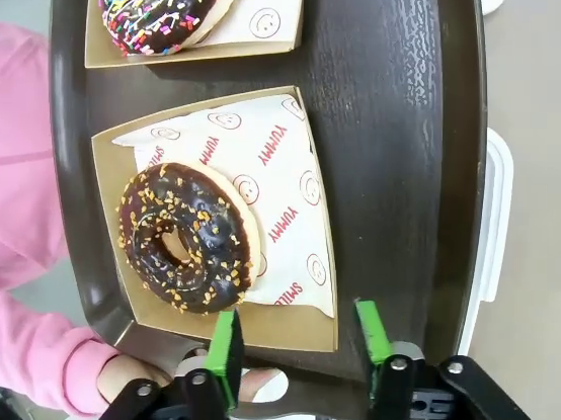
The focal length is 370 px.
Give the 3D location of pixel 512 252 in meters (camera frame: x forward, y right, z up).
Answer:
(0.338, 0.250, -0.045)

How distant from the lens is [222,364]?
4.25 inches

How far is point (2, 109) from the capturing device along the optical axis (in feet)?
1.17

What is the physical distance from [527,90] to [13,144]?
1.929 feet

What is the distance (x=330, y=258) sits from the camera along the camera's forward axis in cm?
20.5

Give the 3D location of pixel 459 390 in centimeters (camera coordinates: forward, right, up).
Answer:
(8.7, 5.1, -5.2)

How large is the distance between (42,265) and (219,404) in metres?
0.50

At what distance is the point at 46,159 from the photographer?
16.02 inches

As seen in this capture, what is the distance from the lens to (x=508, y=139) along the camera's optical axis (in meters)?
0.32

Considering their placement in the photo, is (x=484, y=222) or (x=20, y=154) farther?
(x=20, y=154)

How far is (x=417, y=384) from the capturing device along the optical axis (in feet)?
0.31

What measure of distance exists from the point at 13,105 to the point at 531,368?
2.407ft

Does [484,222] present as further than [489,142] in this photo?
Yes

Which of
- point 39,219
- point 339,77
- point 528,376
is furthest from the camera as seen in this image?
point 39,219

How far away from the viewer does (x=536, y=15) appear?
0.886 ft

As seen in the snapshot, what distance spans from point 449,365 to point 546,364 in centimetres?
39.9

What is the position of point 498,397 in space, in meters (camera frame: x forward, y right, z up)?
(0.081, 0.062, -0.053)

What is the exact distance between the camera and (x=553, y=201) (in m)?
0.31

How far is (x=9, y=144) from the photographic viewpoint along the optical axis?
1.198 ft

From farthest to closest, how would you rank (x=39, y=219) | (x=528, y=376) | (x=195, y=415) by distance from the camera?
(x=39, y=219)
(x=528, y=376)
(x=195, y=415)

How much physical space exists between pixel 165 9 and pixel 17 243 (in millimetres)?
396

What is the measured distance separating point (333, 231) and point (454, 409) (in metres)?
0.12

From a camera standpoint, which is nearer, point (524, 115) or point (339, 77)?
point (339, 77)
